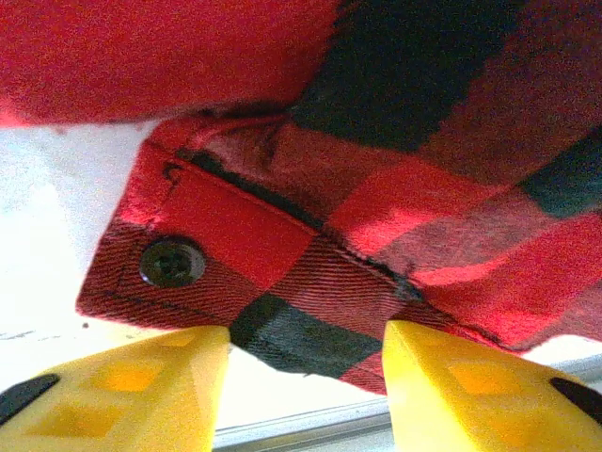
Find the depth of the dark button at pixel column 172, row 262. Tell me briefly.
Roughly 0.070 m from the viewpoint.

Is it the case that the spot at pixel column 325, row 108 lies farther from the camera than the spot at pixel column 276, row 382?
Nope

Checking: how far is the cuff at pixel column 245, row 254 from my camera right now? Tell me briefly.
0.073 m, roughly.

